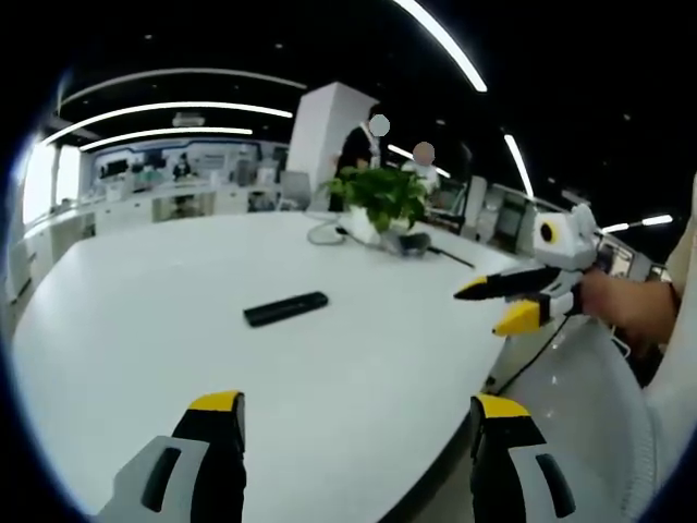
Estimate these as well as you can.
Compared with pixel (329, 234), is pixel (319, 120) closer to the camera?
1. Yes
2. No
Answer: 2
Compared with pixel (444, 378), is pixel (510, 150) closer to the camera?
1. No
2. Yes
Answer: 1
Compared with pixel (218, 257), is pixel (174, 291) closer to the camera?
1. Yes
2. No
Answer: 1
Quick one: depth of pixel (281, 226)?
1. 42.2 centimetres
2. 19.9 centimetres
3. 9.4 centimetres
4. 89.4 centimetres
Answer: 4
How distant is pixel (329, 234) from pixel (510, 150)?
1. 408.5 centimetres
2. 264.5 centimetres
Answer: 1
